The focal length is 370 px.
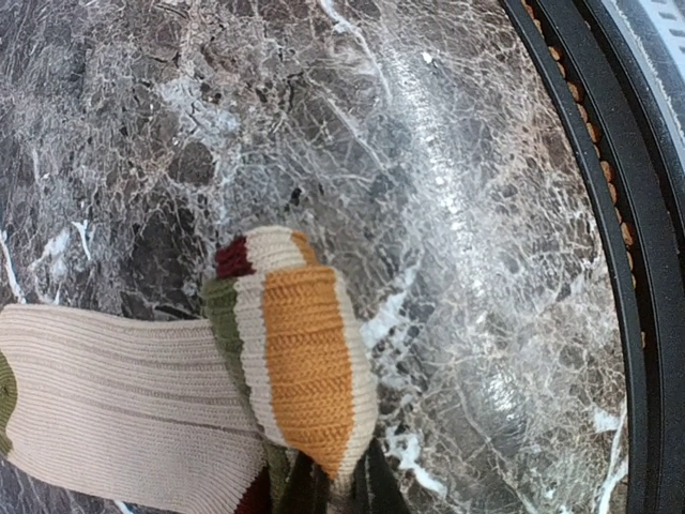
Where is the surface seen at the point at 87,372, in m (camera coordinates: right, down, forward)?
(-0.088, 0.041, 0.107)

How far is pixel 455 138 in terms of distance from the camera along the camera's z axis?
0.358 ft

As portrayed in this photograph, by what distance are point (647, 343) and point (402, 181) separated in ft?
0.368

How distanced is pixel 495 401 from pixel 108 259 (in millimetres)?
138

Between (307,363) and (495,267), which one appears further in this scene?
(495,267)

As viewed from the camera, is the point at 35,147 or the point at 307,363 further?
the point at 35,147

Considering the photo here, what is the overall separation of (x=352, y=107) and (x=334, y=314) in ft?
0.228

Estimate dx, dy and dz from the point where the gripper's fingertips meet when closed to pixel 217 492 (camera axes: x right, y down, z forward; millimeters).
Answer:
(-41, 24, 10)

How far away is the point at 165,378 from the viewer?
10.6 cm

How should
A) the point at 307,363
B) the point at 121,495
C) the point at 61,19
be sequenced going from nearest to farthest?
the point at 307,363 → the point at 121,495 → the point at 61,19

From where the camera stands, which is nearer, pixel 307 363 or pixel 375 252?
pixel 307 363

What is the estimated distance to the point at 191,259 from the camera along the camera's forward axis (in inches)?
4.37

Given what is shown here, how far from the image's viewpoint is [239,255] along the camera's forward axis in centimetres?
8.0

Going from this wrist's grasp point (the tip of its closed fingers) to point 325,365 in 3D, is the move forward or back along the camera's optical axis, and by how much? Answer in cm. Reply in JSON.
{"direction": "back", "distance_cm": 1.7}

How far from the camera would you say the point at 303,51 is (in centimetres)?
11.5

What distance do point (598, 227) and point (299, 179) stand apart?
10.4 centimetres

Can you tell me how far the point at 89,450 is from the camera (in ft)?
0.341

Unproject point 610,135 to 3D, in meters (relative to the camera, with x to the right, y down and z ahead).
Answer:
(0.105, -0.046, 0.106)

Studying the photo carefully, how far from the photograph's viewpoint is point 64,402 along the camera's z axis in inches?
4.16

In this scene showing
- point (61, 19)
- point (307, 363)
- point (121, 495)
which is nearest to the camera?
point (307, 363)

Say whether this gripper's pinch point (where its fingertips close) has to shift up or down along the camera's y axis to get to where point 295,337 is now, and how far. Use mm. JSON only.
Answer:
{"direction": "up", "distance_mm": 37}

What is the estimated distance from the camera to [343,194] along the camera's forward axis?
110 millimetres

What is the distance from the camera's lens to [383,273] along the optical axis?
0.107 m

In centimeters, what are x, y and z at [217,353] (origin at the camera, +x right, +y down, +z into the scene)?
(-3.5, 2.9, 10.6)

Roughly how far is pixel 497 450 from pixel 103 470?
0.463 ft

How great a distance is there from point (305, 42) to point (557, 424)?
159mm

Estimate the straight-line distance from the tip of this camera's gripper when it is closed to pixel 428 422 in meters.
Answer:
0.029
